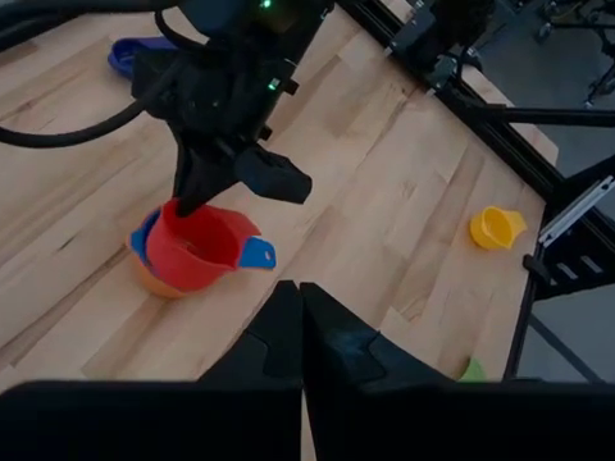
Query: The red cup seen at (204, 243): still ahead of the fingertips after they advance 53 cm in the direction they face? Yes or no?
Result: no
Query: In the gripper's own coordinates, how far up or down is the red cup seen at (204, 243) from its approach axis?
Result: 8.6 cm down
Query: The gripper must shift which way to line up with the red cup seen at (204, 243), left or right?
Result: left
